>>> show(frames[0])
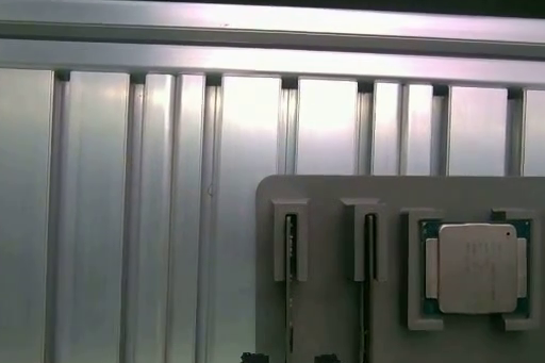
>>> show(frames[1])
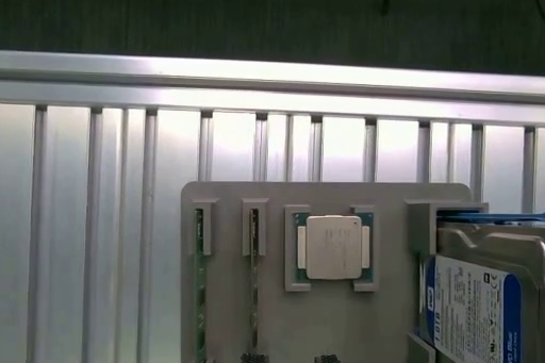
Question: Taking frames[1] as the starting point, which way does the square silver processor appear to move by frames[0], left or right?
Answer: Right

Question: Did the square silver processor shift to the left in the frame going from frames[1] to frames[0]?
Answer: No

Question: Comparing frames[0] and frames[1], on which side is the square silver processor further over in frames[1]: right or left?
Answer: Left

